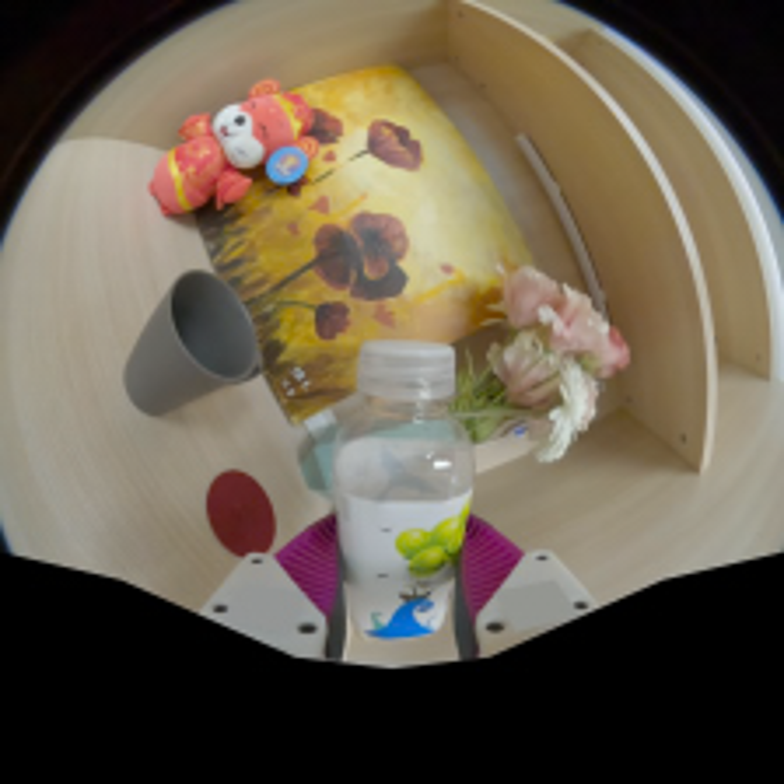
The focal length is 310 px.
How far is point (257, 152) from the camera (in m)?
0.243
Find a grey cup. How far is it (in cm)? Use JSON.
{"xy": [201, 337], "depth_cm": 22.3}
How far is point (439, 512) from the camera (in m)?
0.101
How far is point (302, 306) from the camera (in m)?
0.359
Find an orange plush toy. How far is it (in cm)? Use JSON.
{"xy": [190, 176], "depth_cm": 22.5}
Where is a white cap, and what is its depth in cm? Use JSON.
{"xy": [386, 369], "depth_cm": 10.6}
